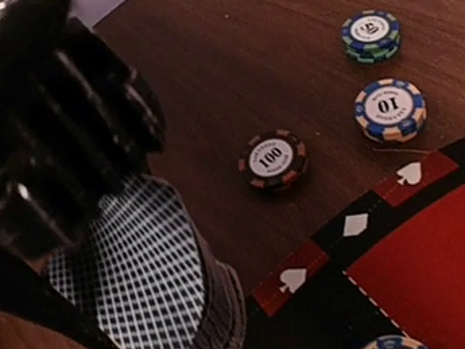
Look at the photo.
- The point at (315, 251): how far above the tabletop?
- approximately 0.0 cm
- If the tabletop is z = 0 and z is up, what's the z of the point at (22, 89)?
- approximately 18.9 cm
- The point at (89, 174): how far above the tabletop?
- approximately 17.5 cm
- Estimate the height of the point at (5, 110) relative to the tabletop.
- approximately 18.9 cm
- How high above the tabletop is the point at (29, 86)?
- approximately 18.9 cm
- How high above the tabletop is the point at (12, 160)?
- approximately 18.5 cm
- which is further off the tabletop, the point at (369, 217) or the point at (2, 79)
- the point at (2, 79)
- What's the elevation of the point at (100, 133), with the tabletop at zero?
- approximately 17.8 cm
